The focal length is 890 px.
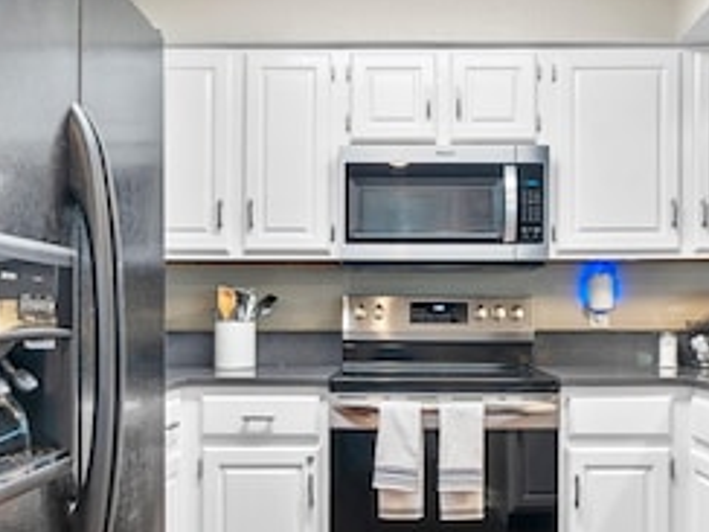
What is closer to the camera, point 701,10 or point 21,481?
point 21,481

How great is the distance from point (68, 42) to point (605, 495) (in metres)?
2.16

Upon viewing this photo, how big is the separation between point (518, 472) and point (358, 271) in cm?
109

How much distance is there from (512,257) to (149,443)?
1634 mm

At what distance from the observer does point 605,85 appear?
127 inches

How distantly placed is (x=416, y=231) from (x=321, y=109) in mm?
570

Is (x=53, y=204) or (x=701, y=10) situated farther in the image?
(x=701, y=10)

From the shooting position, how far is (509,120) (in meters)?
3.24

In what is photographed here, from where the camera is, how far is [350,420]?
2.90m

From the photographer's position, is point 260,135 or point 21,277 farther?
point 260,135

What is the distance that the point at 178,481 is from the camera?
288cm

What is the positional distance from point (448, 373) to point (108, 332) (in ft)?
6.40

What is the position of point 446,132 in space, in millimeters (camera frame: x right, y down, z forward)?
(344, -481, 3258)

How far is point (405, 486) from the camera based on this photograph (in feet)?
9.27

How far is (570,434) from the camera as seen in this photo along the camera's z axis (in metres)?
2.87

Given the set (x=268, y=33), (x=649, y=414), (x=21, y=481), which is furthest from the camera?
(x=268, y=33)

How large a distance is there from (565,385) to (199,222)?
1438 millimetres

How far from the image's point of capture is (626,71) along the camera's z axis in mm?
3222

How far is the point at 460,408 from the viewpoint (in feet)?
9.30

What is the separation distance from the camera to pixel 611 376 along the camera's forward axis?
2.92m

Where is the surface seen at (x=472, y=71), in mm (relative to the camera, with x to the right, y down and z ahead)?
(440, -704, 3271)

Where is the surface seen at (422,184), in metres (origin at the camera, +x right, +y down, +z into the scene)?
(0.26, -0.29, 3.21)

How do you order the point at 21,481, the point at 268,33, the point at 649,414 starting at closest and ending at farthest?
the point at 21,481
the point at 649,414
the point at 268,33
